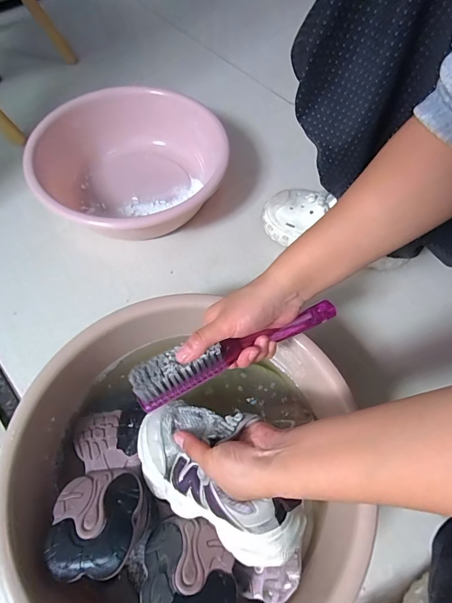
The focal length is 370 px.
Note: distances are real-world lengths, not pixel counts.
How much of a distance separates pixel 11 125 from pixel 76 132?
0.494 ft

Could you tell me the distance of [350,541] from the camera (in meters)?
0.34

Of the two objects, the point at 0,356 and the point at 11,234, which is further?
the point at 11,234

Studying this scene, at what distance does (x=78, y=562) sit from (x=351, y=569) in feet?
0.81

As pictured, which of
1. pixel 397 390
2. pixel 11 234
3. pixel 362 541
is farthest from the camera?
pixel 11 234

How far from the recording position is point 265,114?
2.771ft

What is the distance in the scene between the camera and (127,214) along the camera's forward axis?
68.7cm

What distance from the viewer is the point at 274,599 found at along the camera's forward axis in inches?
14.00

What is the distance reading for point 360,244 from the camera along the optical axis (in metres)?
0.33

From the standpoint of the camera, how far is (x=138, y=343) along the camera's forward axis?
0.48m

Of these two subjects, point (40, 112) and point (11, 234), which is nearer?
point (11, 234)

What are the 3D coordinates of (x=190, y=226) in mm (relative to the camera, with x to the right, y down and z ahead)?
(-66, -139, 677)

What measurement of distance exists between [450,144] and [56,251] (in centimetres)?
59.8

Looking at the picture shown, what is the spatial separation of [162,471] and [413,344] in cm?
42.8

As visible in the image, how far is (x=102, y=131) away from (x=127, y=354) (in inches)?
19.40

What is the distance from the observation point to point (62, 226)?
67.0 centimetres

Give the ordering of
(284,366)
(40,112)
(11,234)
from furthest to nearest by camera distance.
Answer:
(40,112) → (11,234) → (284,366)

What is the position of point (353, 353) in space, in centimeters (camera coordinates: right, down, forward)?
(20.1, 8.1, 57.4)

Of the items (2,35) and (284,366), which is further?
(2,35)

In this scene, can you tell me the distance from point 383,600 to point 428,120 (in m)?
0.51

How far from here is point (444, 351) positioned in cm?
57.3

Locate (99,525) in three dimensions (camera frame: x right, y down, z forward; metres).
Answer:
(-0.120, 0.213, 0.347)

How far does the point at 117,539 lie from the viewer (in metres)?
0.34
